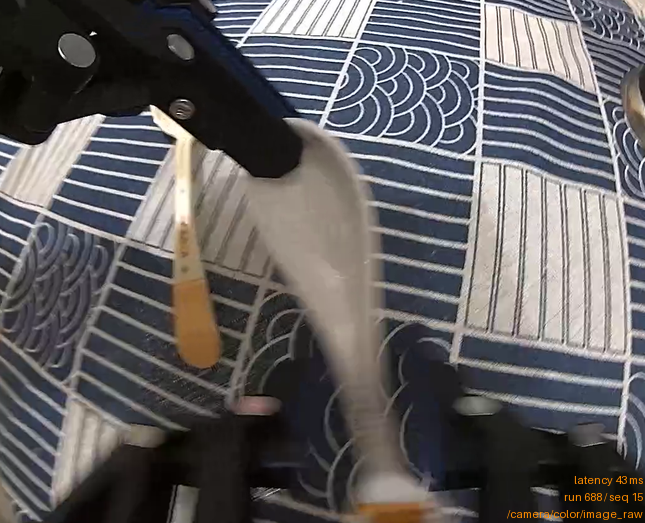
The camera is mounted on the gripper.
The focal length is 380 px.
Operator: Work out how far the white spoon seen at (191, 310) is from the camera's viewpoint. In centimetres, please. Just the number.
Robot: 13.4
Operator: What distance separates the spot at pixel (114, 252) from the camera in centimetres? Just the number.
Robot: 16.0
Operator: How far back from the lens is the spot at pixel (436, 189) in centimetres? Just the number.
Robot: 15.0
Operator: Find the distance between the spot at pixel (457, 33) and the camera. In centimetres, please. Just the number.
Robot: 18.9
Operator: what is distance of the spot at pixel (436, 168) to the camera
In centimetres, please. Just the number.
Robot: 15.4
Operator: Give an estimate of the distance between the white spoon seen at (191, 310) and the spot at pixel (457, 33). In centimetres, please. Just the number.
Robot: 20.8
